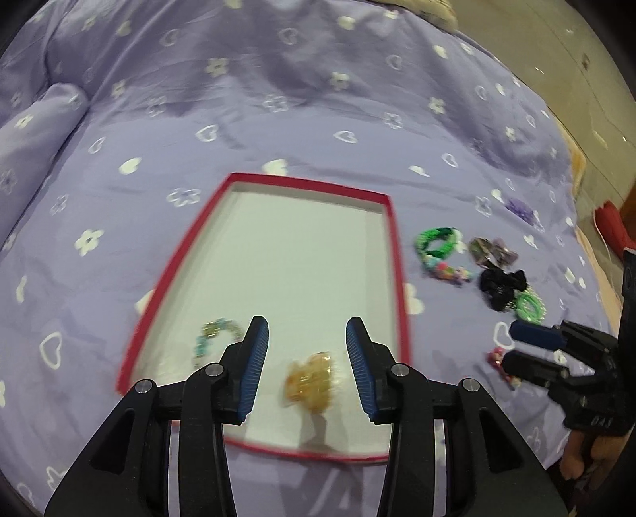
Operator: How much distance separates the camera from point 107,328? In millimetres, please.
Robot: 167
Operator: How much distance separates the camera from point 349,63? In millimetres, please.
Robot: 376
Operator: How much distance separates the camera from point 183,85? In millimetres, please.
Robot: 330
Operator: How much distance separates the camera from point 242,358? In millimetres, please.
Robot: 86
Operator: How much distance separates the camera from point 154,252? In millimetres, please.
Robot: 228
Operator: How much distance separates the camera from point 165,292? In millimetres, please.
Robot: 193
